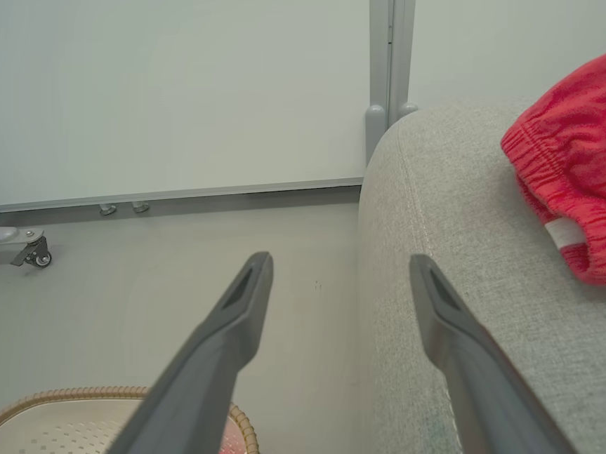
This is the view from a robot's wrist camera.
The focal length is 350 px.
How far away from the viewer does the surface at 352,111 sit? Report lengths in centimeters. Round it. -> about 69 cm
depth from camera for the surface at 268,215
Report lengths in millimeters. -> about 829 mm
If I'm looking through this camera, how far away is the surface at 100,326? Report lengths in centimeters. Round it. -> about 63 cm
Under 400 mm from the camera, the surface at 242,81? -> no
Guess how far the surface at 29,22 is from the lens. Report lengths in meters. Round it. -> about 0.61 m
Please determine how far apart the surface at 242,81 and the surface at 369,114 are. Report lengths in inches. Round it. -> about 10 in
